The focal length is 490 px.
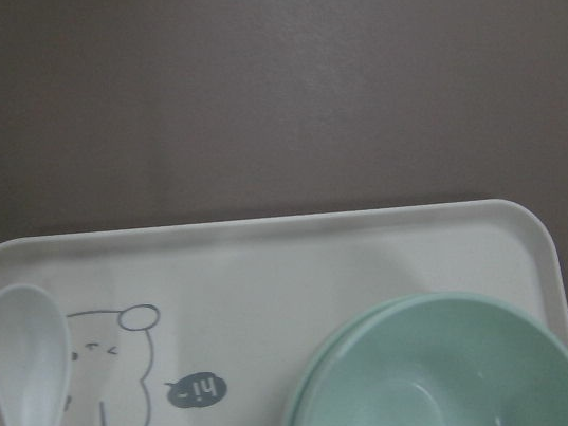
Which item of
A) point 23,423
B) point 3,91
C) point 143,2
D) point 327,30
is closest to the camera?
point 23,423

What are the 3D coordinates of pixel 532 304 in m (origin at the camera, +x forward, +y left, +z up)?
(0.284, -0.141, -0.052)

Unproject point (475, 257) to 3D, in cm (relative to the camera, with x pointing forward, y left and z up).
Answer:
(28.1, -10.7, -2.5)

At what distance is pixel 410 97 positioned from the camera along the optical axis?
0.292 metres

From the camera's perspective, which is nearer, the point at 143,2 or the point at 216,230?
the point at 216,230

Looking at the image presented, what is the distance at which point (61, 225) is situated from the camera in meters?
0.235

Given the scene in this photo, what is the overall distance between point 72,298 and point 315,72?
17.6 centimetres

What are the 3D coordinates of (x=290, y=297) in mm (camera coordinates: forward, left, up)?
(253, -3, -44)

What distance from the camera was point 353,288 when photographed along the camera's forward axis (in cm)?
26.1

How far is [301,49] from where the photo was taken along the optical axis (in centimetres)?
28.2

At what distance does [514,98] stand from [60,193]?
0.266 m

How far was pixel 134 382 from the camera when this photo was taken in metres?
0.228

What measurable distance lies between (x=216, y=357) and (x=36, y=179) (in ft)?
0.408

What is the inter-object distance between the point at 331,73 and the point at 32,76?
0.159 meters

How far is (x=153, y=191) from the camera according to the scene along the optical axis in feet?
0.815

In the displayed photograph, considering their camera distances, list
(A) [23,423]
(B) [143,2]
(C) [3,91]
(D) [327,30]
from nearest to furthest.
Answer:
(A) [23,423] < (C) [3,91] < (B) [143,2] < (D) [327,30]

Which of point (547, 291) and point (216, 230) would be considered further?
point (547, 291)

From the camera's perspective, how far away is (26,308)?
0.681ft

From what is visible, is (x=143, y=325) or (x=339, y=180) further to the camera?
(x=339, y=180)

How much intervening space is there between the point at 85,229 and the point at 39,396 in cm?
7.8

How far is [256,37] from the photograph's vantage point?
0.277m

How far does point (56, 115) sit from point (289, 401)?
0.184 m

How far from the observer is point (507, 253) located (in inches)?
11.25
